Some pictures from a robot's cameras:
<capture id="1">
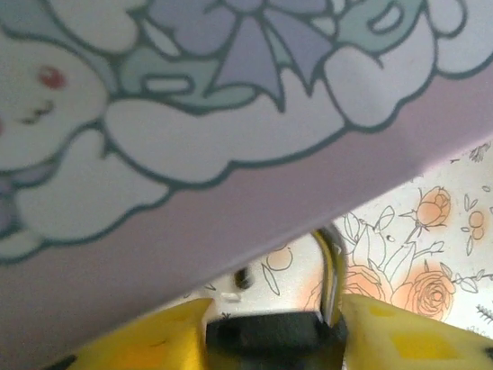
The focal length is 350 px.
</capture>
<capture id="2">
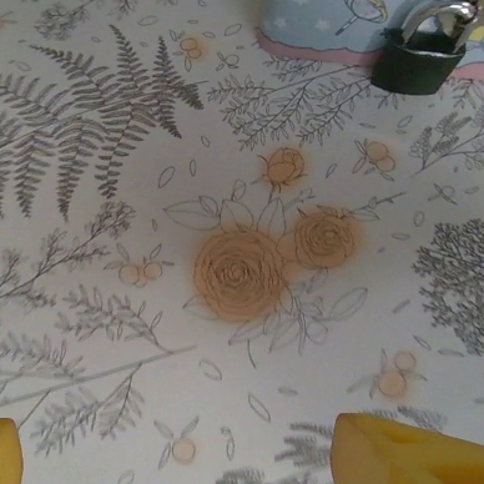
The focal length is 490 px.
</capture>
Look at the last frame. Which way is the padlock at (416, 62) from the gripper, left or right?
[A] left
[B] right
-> B
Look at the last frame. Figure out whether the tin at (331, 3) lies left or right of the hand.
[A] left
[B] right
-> B
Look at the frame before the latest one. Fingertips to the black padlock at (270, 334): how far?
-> 0.8 cm.
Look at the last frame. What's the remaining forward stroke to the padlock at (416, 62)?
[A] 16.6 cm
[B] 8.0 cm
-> A
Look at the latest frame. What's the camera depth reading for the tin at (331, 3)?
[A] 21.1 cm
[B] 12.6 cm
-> A
